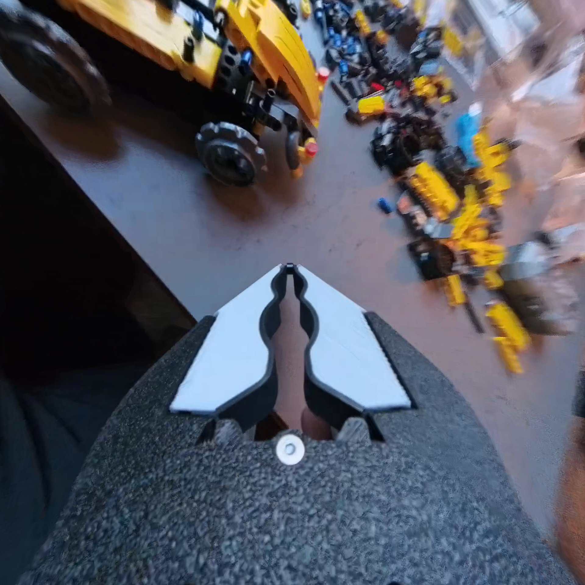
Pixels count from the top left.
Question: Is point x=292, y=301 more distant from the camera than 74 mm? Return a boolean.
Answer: True

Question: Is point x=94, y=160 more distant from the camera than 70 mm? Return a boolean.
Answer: True

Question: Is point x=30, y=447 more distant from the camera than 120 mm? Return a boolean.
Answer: True

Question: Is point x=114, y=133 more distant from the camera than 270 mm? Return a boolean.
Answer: False

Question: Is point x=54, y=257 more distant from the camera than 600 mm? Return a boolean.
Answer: False

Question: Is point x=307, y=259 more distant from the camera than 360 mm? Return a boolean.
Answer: False

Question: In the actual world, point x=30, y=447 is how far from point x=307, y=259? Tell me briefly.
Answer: roughly 240 mm

